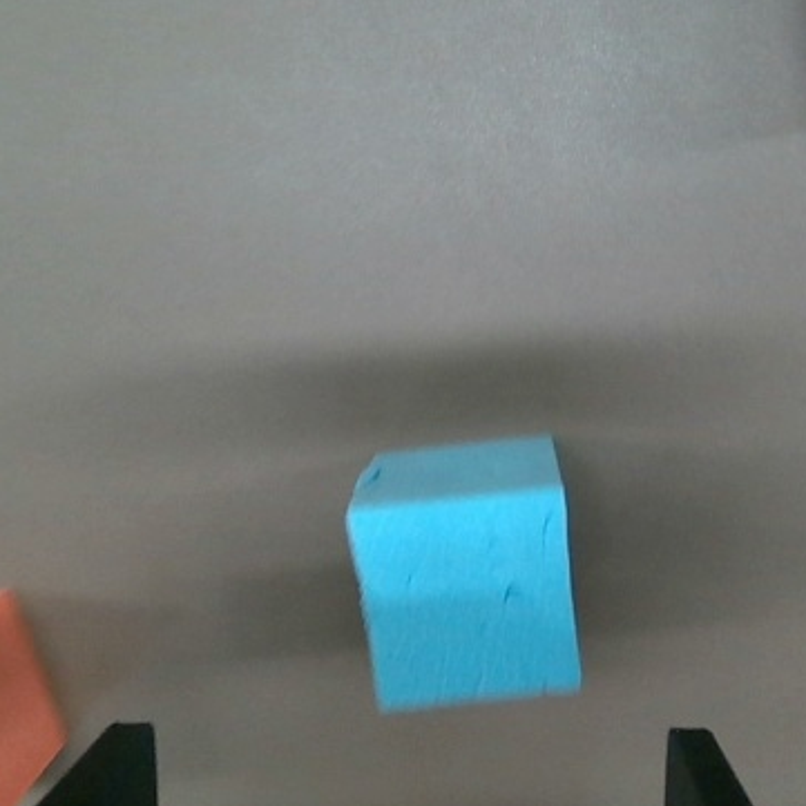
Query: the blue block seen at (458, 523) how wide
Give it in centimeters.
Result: 5.5 centimeters
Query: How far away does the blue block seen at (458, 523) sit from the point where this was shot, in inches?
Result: 9.0 inches
